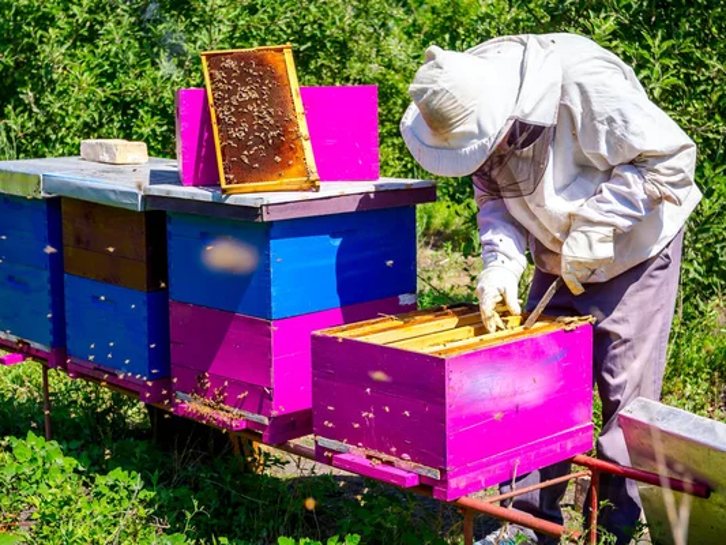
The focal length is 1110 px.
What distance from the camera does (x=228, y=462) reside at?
14.2 feet

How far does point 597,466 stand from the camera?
3091 mm

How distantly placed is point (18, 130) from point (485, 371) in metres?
5.29

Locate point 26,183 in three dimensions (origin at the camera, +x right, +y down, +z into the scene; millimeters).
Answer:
(-1234, -327, 4079)

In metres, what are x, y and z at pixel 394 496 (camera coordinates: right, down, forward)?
(0.11, 0.78, 3.88)

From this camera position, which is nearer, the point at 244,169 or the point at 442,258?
the point at 244,169

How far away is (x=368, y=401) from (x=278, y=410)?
19.9 inches

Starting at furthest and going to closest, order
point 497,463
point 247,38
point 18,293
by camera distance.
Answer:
point 247,38, point 18,293, point 497,463

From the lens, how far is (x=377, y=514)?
12.1 feet

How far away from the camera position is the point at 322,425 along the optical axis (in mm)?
3082

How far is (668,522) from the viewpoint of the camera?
10.5 feet

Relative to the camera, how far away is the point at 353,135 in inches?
146

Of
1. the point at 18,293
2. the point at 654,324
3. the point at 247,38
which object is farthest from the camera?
the point at 247,38

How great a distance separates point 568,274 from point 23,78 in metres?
5.39

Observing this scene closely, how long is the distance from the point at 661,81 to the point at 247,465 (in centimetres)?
223

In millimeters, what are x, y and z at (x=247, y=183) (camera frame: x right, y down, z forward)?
(-352, -271, 3383)

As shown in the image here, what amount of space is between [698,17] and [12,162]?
2977 mm

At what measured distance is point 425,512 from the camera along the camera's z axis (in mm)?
4066

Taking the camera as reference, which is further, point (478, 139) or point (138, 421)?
point (138, 421)

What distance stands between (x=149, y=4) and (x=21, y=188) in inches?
133

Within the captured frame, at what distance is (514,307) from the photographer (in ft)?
10.5

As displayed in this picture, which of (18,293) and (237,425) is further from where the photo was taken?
(18,293)

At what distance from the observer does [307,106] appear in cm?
370
